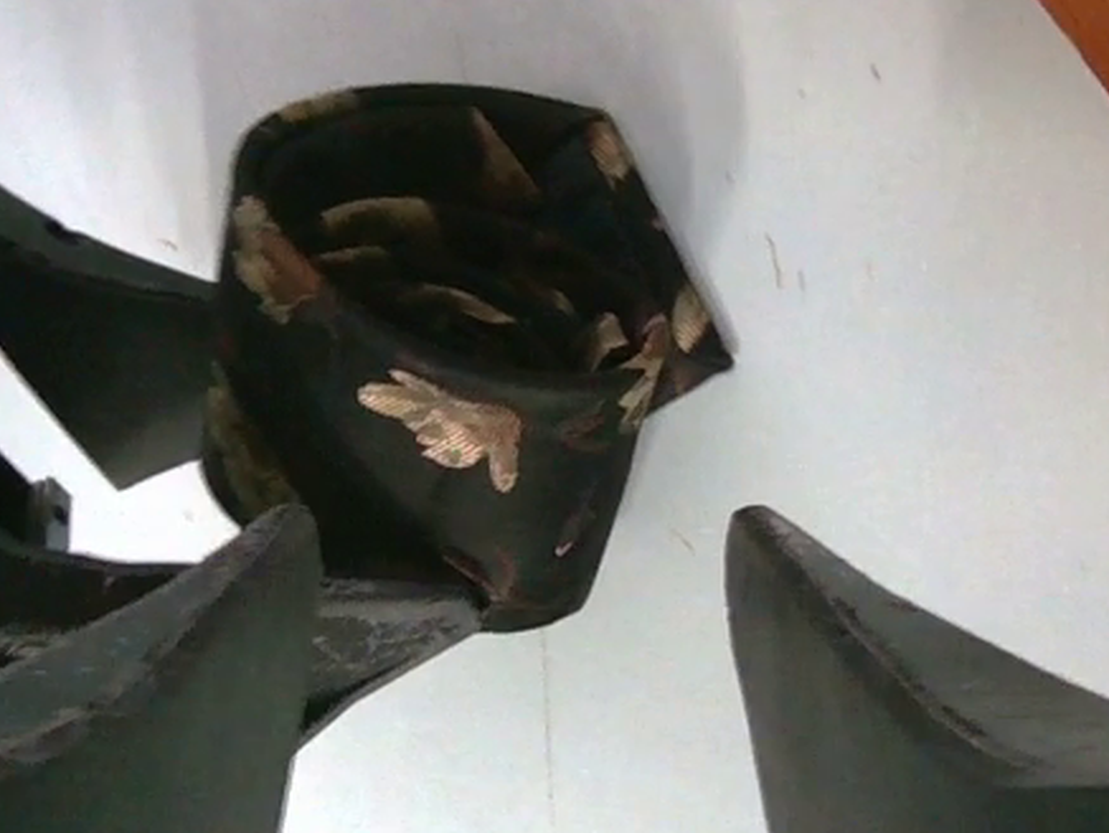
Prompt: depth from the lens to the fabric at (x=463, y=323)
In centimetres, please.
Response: Roughly 20.2 centimetres from the viewpoint.

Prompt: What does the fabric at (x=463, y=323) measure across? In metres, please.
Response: I'd put it at 0.093 metres.

